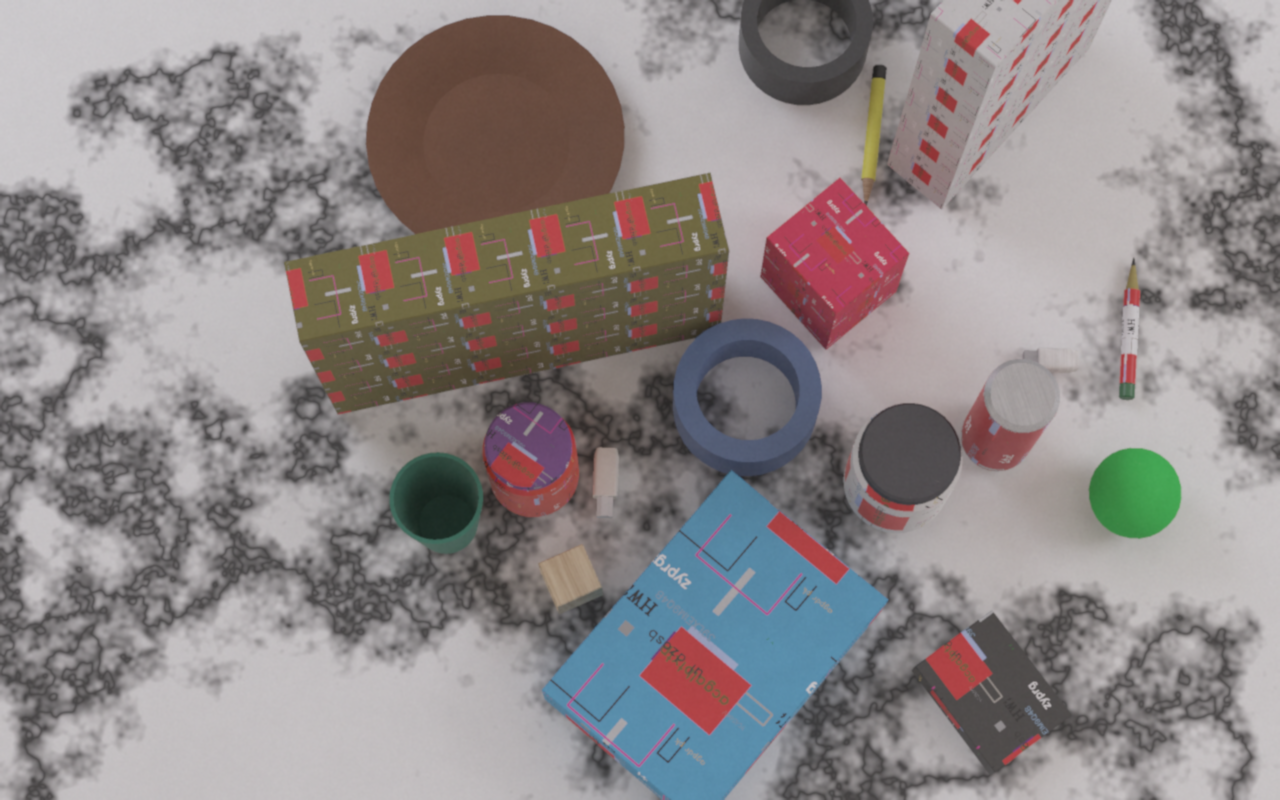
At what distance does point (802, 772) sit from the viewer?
5.629 feet

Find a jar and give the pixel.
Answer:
(902, 467)

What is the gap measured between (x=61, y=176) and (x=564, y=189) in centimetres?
38.9

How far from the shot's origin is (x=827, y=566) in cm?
169.5

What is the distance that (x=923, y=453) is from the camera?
1.664m

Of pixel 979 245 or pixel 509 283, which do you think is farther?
pixel 979 245

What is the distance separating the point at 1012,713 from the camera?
66.95 inches

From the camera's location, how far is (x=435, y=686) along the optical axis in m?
1.731

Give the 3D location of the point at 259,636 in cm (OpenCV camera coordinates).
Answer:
(-27.9, 17.4, 174.1)

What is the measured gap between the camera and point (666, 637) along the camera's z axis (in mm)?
1683

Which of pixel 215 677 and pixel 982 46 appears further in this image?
pixel 215 677

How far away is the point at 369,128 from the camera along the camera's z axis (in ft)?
5.959

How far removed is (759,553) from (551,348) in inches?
8.41

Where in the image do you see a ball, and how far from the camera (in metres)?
[1135,493], 1.698 metres

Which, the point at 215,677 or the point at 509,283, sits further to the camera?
the point at 215,677

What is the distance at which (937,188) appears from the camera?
5.869ft

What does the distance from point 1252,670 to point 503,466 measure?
0.568 meters

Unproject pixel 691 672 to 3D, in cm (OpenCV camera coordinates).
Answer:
(3.6, 19.3, 167.7)

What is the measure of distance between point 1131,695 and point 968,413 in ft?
0.777
